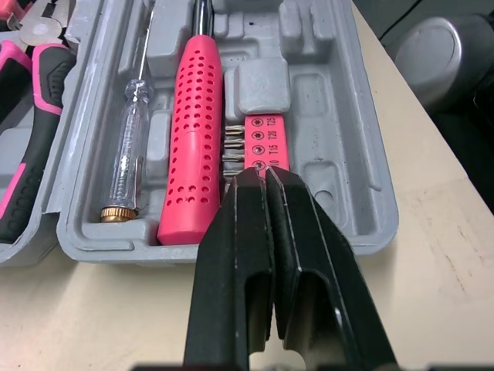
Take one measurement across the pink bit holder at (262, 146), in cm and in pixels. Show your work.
Actual size ≈ 1.7 cm
Endpoints: (245, 146), (286, 146)
Size in the image = 286 - 245 = 41 px
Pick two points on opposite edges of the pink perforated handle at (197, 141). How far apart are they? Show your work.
Actual size ≈ 2.1 cm
Endpoints: (170, 138), (220, 144)
Size in the image = √((220 - 170)² + (144 - 138)²) = 50 px
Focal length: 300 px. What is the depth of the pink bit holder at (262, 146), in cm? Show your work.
Distance from the camera = focal length · actual size / size in the image = 300 · 1.7 / 41 = 12.4 cm
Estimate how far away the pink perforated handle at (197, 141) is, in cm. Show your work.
Distance from the camera = focal length · actual size / size in the image = 300 · 2.1 / 50 = 12.6 cm
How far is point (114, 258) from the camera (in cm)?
10.0
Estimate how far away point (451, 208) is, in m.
0.13
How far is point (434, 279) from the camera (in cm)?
11.5
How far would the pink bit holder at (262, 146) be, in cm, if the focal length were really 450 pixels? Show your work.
Distance from the camera = focal length · actual size / size in the image = 450 · 1.7 / 41 = 18.7 cm
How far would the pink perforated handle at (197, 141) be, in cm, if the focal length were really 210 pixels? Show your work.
Distance from the camera = focal length · actual size / size in the image = 210 · 2.1 / 50 = 8.8 cm
